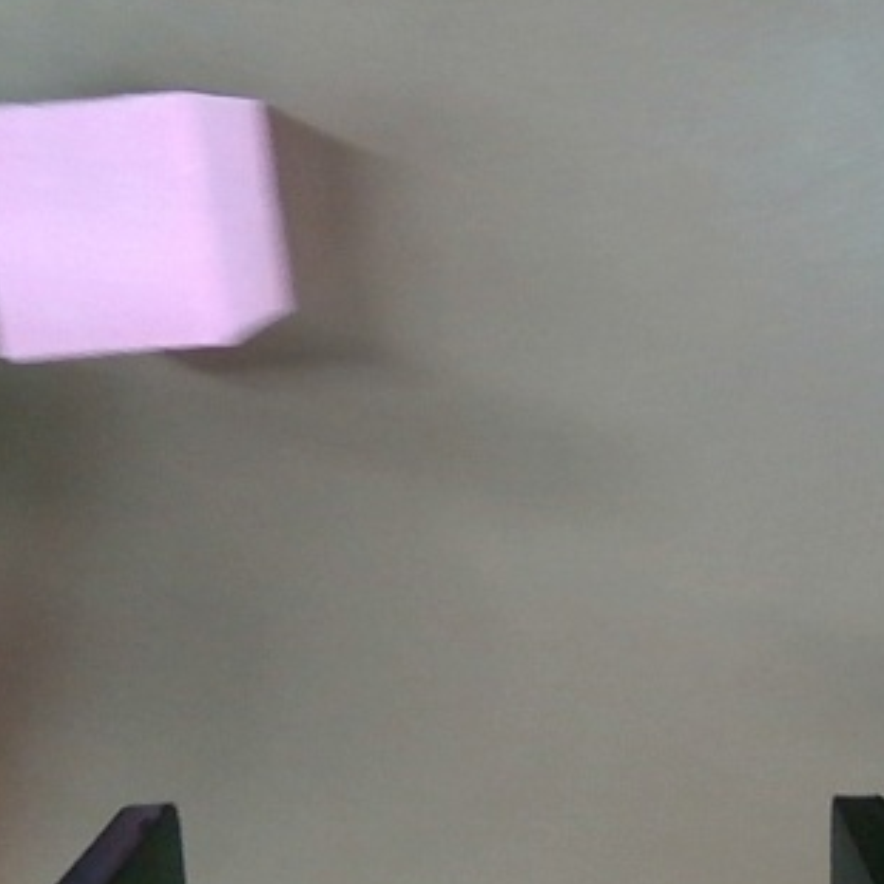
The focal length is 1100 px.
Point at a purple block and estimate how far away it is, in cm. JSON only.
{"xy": [123, 214], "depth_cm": 27.4}
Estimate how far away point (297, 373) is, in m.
0.34
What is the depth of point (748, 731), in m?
0.37
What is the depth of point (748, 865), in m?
0.38
